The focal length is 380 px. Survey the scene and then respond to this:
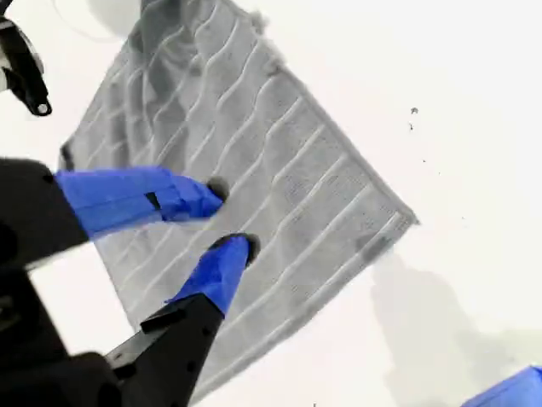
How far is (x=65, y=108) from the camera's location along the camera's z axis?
0.468m

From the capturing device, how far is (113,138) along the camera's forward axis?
0.401m

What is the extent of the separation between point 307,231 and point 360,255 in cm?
4.1

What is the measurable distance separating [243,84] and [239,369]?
0.220m

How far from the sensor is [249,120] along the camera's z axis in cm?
29.2

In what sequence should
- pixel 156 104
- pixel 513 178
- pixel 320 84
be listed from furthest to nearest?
pixel 156 104 → pixel 320 84 → pixel 513 178

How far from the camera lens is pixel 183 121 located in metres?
0.335

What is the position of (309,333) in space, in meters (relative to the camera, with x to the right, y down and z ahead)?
(0.027, 0.089, 0.265)

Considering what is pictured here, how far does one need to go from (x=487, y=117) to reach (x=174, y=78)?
25.2cm

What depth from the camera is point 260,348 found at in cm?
28.9

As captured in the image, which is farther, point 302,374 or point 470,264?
point 302,374

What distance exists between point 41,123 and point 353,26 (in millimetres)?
437

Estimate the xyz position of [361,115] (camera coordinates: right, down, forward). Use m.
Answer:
(0.056, -0.054, 0.237)

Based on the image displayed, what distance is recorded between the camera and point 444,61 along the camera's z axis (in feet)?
0.682

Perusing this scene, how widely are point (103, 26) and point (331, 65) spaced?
11.71 inches

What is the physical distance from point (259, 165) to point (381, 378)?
0.162 meters

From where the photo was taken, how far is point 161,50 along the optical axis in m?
0.346

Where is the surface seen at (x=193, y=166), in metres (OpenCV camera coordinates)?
(-0.065, -0.031, 0.327)

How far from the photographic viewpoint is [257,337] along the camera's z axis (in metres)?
0.290

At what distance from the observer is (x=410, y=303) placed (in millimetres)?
224

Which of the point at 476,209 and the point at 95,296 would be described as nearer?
the point at 476,209

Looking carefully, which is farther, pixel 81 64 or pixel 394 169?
pixel 81 64

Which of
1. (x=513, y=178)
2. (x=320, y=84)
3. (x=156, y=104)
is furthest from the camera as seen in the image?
(x=156, y=104)
